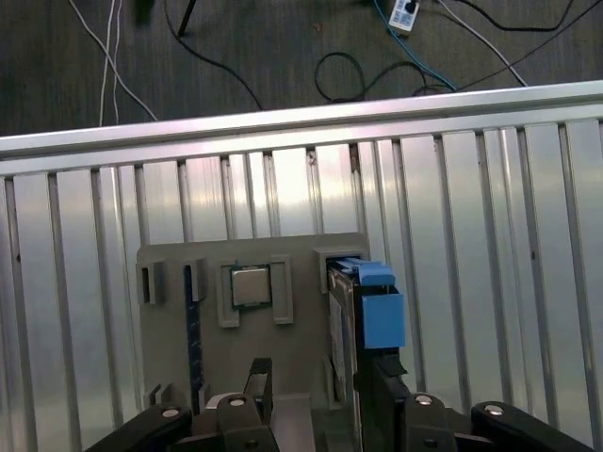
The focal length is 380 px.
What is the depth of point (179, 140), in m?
0.351
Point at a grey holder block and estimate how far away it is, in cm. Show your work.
Location: (279, 263)
Edge pixels: (279, 255), (283, 323)
Span in the image = sqrt((283 - 279)**2 + (323 - 255)**2) = 68 px
Actual span ~ 5.9 cm
Depth = focal length * actual span / span in the image = 380 * 5.9 / 68 = 33.0 cm
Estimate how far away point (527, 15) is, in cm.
123.2
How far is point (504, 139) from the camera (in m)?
0.351
